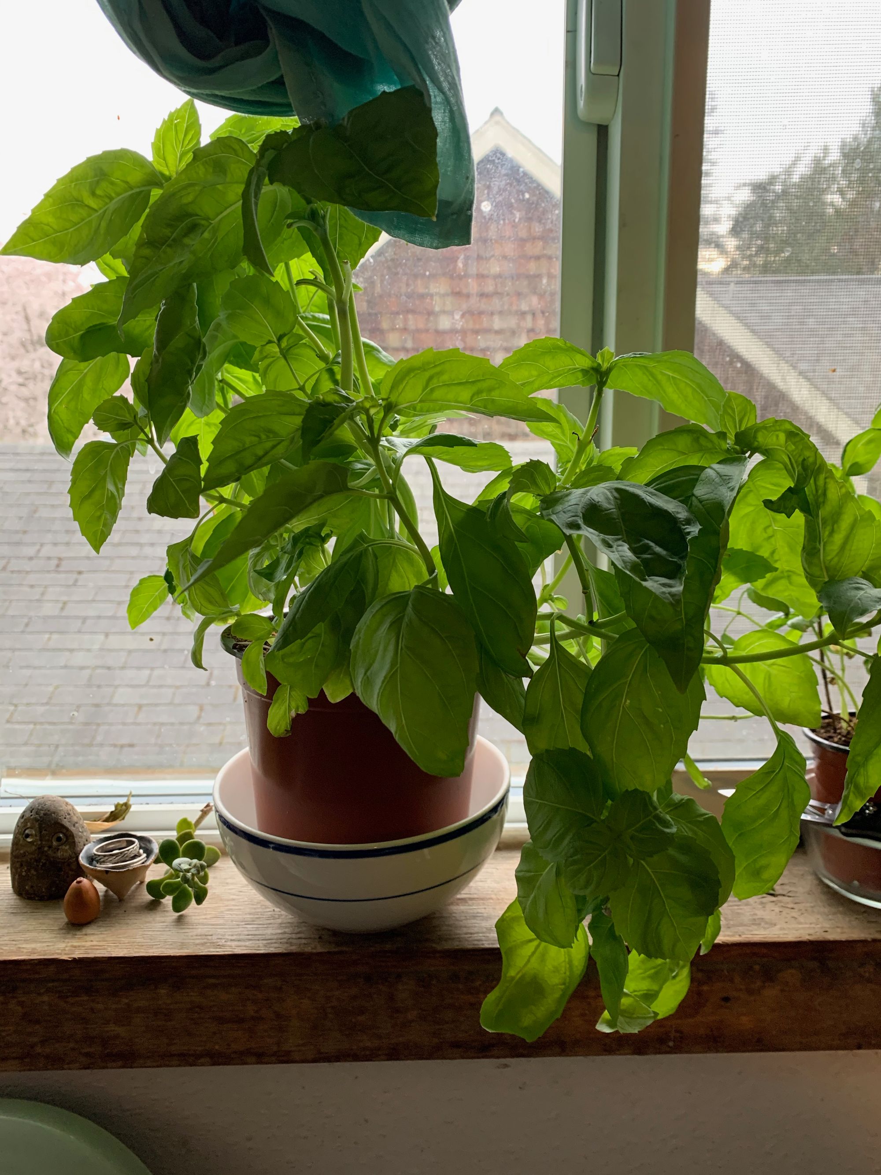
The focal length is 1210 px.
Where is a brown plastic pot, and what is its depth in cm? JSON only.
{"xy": [343, 774], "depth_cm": 63.8}
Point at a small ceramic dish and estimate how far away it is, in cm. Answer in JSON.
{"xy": [364, 867], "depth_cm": 63.9}
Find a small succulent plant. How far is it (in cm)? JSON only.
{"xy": [183, 869], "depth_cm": 78.6}
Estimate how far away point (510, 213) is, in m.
0.865
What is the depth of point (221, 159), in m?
0.545
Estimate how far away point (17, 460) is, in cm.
90.1
